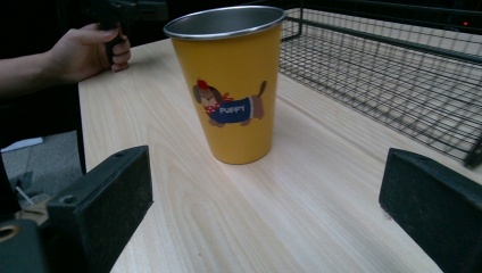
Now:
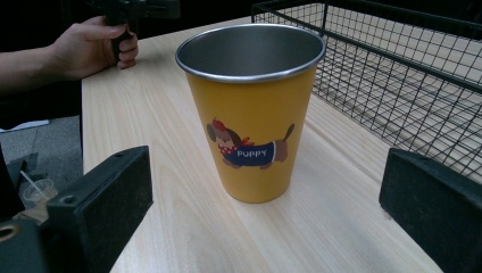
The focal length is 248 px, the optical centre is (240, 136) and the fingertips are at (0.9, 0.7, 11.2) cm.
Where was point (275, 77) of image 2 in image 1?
[245, 33]
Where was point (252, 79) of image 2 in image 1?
[226, 34]
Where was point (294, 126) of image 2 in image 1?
[267, 83]
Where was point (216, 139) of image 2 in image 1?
[201, 100]
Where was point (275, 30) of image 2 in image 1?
[247, 10]
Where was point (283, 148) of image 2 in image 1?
[259, 104]
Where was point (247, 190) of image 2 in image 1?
[232, 151]
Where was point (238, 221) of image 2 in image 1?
[226, 178]
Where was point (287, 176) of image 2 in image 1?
[267, 138]
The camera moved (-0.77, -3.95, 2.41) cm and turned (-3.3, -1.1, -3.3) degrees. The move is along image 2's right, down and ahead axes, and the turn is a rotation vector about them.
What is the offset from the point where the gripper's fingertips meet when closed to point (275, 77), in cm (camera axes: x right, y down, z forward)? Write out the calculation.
Same point in image 1: (245, 33)
Lens distortion: small
Without the rotation = (245, 33) rotated by (3.3, 1.1, 3.3) degrees = (256, 16)
Disparity in y = 16 - 77 = -61 px
Pixels from centre = 16 - 136 = -120 px
Depth = (focal length * move down - pixels from centre * move ahead) / disparity = (248 * (-3.95) - (-120) * 2.41) / (-61) = (-979.6 - (-289.2)) / (-61) = -690.4 / (-61) = 11.3 cm
Right of the camera = (x - centre x) * depth / focal length = (275 - 240) * 11.3 / 248 = 1.6 cm
Down from the camera = (y - centre y) * depth / focal length = (77 - 136) * 11.3 / 248 = -2.7 cm
From the fingertips = (right, down, depth) - fingertips = (1.6, -2.7, 11.3) - (0.9, 0.7, 11.2) = (0.7, -3.4, 0.1) cm
Between the fingers? no
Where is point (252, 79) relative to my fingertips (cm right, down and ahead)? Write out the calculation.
Same point in image 1: (226, 34)
Lens distortion: small
Without the rotation = (226, 34) rotated by (3.3, 1.1, 3.3) degrees = (237, 16)
Disparity in y = 16 - 79 = -63 px
Pixels from centre = 16 - 136 = -120 px
Depth = (focal length * move down - pixels from centre * move ahead) / disparity = (248 * (-3.95) - (-120) * 2.41) / (-63) = (-979.6 - (-289.2)) / (-63) = -690.4 / (-63) = 11.0 cm
Right of the camera = (x - centre x) * depth / focal length = (252 - 240) * 11.0 / 248 = 0.5 cm
Down from the camera = (y - centre y) * depth / focal length = (79 - 136) * 11.0 / 248 = -2.5 cm
From the fingertips = (right, down, depth) - fingertips = (0.5, -2.5, 11.0) - (0.9, 0.7, 11.2) = (-0.4, -3.2, -0.2) cm
Between the fingers? no
